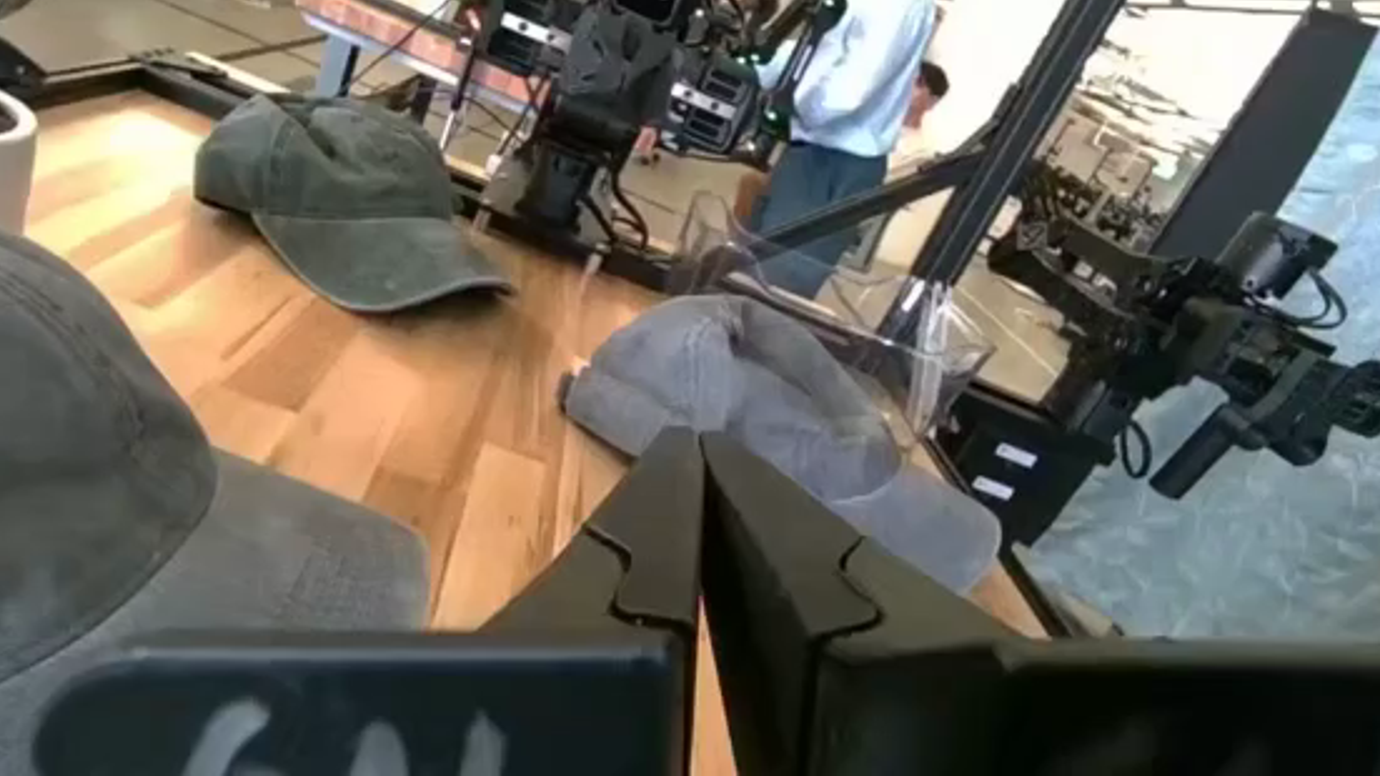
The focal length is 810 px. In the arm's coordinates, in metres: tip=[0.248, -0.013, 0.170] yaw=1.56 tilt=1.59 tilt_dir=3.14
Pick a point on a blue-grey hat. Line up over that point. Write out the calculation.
Blue-grey hat: at (3, 476)
Spot straight below the gripper: below the picture
Error right in the picture ≈ -0.138 m
Error up in the picture ≈ 0.079 m
Picture right, in the arm's axes = (cos(yaw), sin(yaw)) = (cos(1.56), sin(1.56)) = (0.011, 1.000)
Picture up, in the arm's axes = (-sin(yaw), cos(yaw)) = (-1.000, 0.011)
Move = error right * picture right + error up * picture up = -0.138 * (0.011, 1.000) + 0.079 * (-1.000, 0.011) = (-0.081, -0.137) m
Target = tip + move = (0.248, -0.013) + (-0.081, -0.137) = (0.167, -0.150) m
Distance to move = sqrt((-0.081)^2 + (-0.137)^2) = 0.159 m
Already lined up (within 0.02 m)? 0.159 >= 0.02, so no
